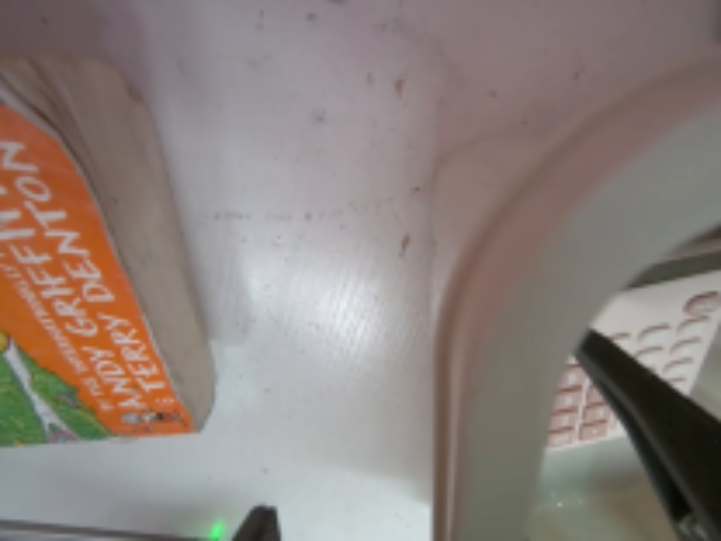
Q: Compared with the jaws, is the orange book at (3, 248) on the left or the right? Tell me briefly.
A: Left.
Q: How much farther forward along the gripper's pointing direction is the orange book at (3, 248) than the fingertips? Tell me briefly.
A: 4.6 cm more.
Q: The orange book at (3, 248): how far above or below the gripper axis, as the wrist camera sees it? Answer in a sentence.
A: I'd say 5.5 cm up.
